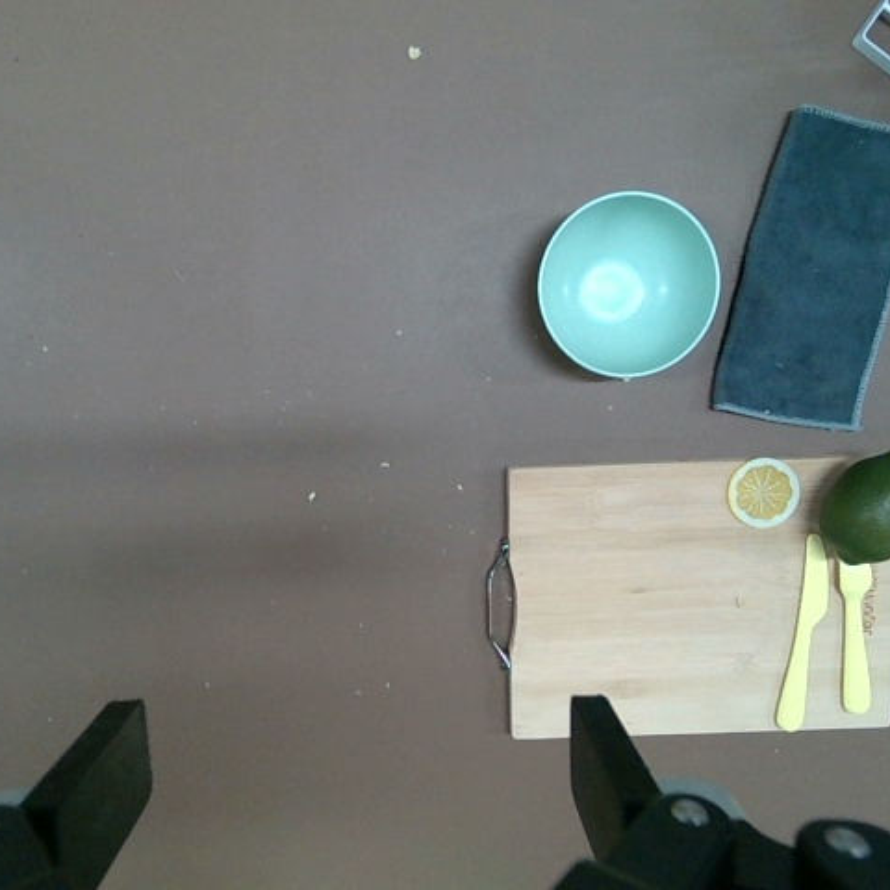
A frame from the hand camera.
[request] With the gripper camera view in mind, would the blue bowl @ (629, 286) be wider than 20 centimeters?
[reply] No
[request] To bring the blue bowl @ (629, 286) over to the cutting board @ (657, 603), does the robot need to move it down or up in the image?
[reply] Down
